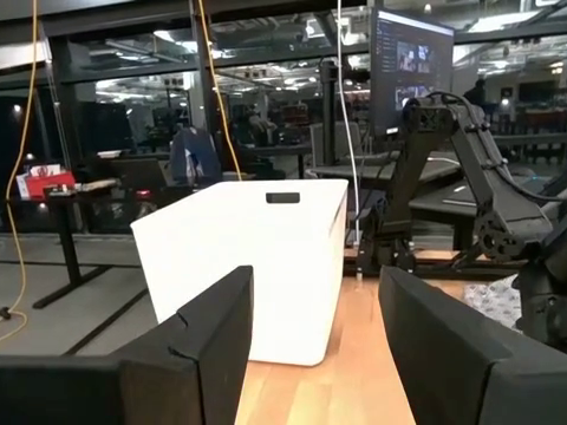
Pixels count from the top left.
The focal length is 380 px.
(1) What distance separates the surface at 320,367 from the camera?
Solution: About 54.7 cm.
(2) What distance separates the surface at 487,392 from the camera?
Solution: About 6.0 cm.
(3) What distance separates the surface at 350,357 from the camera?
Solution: About 56.9 cm.
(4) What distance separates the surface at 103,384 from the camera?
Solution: About 3.5 cm.
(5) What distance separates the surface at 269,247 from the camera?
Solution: About 49.1 cm.
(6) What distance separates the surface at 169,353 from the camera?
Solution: About 5.9 cm.
